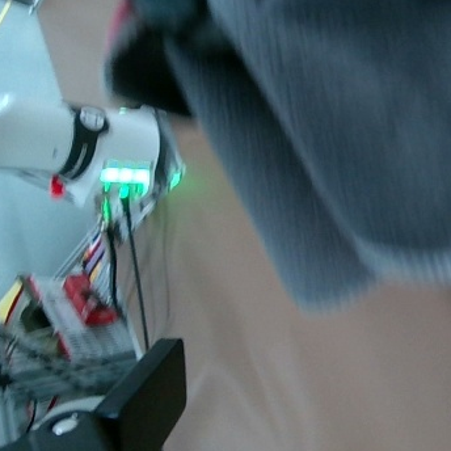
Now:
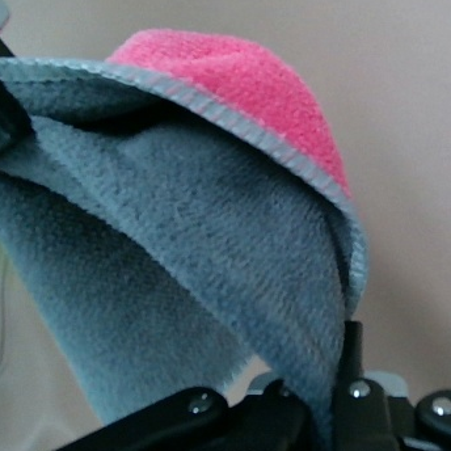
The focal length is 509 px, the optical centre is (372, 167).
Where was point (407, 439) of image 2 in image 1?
on the gripper
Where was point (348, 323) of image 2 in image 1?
on the gripper
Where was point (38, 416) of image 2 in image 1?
[203, 362]
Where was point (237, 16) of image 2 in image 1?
out of view
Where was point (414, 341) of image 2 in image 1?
out of view
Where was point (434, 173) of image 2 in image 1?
out of view
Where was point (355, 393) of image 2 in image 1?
on the gripper
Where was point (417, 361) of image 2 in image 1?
out of view
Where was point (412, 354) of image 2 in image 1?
out of view
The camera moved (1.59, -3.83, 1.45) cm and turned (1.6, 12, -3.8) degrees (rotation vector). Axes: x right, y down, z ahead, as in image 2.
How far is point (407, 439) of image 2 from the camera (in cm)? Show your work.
Same point in image 1: it moves with the camera, so can't triangulate
Depth: about 10.7 cm
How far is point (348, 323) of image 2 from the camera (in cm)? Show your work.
Same point in image 1: it moves with the camera, so can't triangulate
Depth: about 15.5 cm
